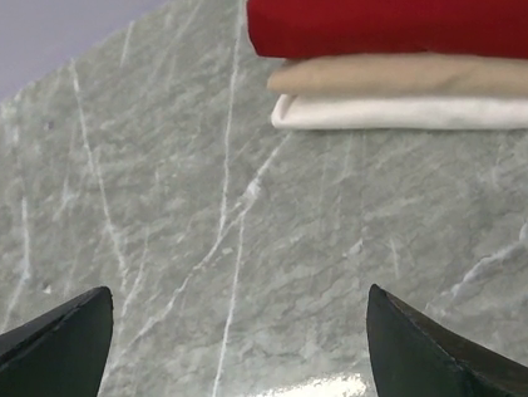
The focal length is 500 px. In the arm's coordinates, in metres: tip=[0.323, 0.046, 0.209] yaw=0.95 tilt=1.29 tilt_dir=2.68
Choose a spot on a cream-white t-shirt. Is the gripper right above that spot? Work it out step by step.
Cream-white t-shirt: pixel (458, 113)
Going straight down, the gripper lands at: (397, 371)
Gap right in the image ≈ 0.062 m
Gap up in the image ≈ 0.160 m
Image right, in the arm's axes = (cos(yaw), sin(yaw)) = (cos(0.95), sin(0.95)) = (0.582, 0.813)
Image up, in the arm's axes = (-sin(yaw), cos(yaw)) = (-0.813, 0.582)
Move = gap right × image right + gap up × image up = 0.062 × (0.582, 0.813) + 0.160 × (-0.813, 0.582) = (-0.094, 0.144) m
New position = tip + move = (0.323, 0.046) + (-0.094, 0.144) = (0.229, 0.190) m
Length of the move = √((-0.094)² + 0.144²) = 0.172 m
Lined up (within 0.02 m)? 0.172 ≥ 0.02, so no
